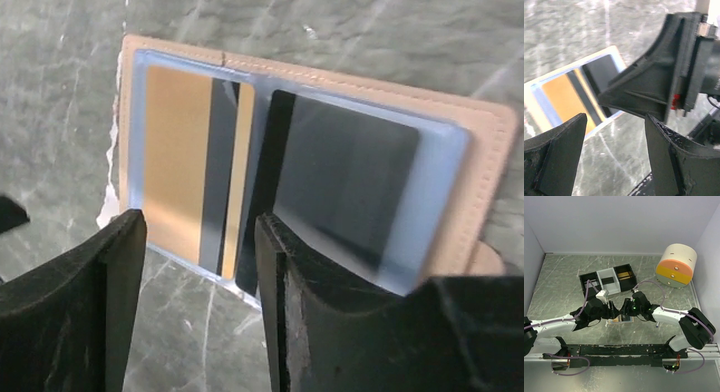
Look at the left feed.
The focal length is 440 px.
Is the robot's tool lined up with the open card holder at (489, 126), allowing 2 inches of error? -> No.
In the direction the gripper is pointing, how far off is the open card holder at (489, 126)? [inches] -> 0.3 inches.
